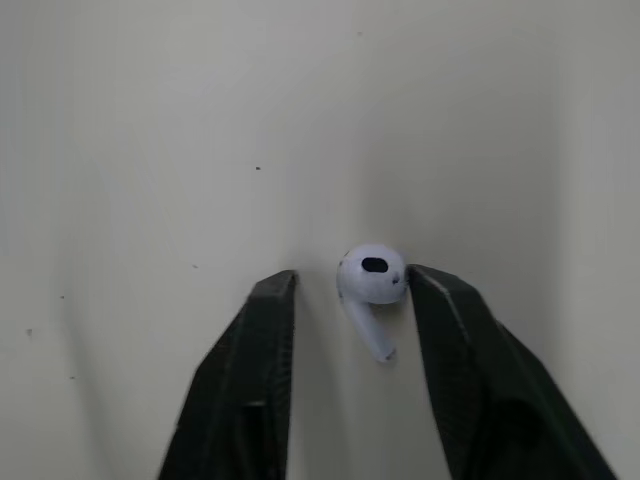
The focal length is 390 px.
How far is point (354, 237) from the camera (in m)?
0.099
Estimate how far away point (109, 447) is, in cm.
10.9
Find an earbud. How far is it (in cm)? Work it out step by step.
Pixel: (372, 275)
Edge pixels: (371, 245), (371, 351)
Apparent span = 351 - 245 = 106 px
Real span ≈ 2.7 cm
Depth = focal length * real span / apparent span = 390 * 2.7 / 106 = 9.9 cm
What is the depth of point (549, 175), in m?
0.098
